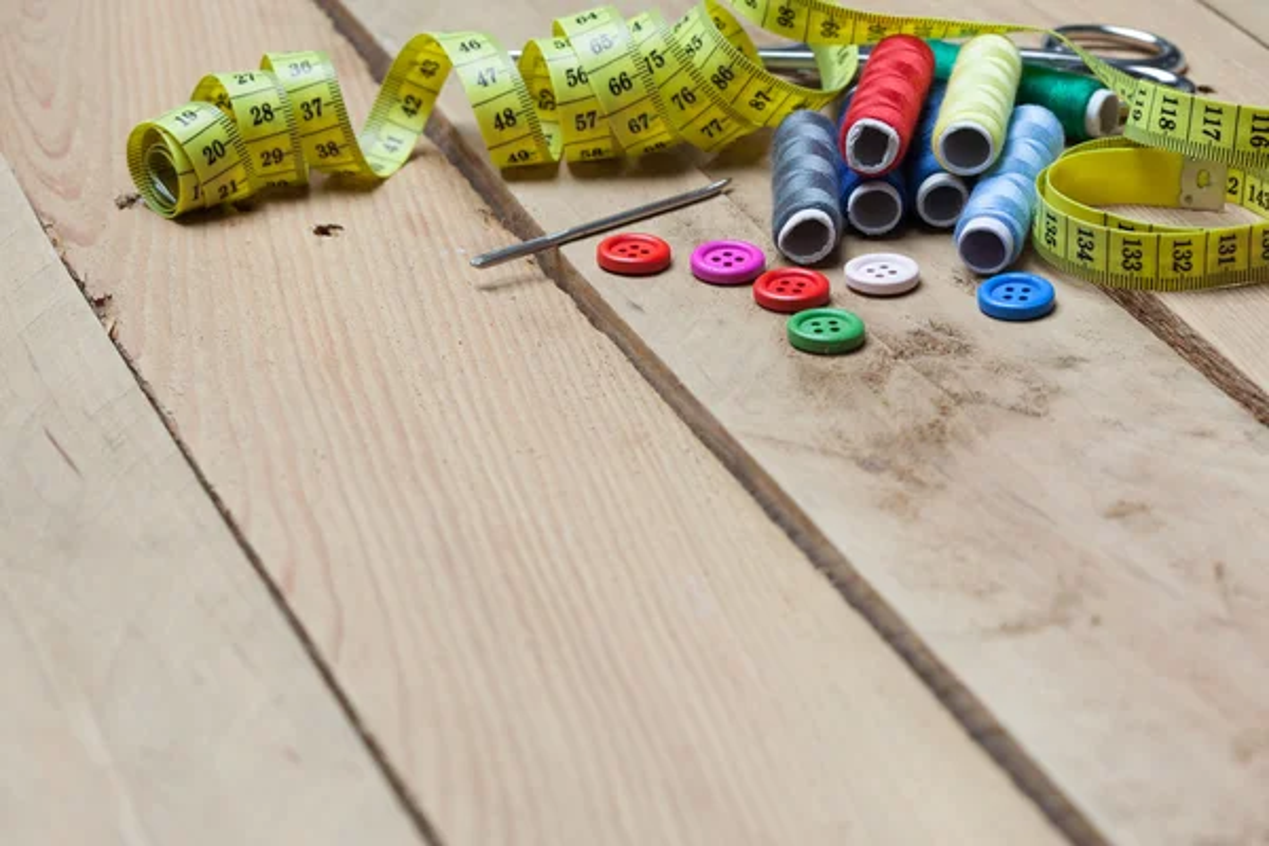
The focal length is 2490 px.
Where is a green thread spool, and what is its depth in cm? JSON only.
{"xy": [1054, 96], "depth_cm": 62.1}
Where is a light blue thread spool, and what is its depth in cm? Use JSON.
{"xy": [1009, 193], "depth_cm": 57.4}
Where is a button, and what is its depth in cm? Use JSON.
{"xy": [792, 290], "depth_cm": 55.7}
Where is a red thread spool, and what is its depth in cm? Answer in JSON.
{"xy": [887, 104], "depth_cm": 58.4}
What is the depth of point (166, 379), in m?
0.538
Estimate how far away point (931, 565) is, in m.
0.477
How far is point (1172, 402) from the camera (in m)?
0.520
